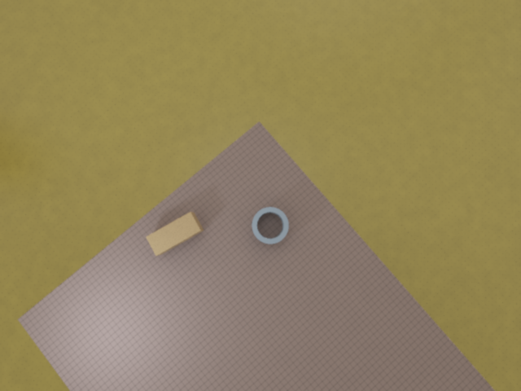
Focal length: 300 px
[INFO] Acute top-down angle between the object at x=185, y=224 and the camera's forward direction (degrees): 58
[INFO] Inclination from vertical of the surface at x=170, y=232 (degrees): 90
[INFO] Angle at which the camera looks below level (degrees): 84
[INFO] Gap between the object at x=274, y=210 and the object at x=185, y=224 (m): 0.144
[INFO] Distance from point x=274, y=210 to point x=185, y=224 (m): 0.256
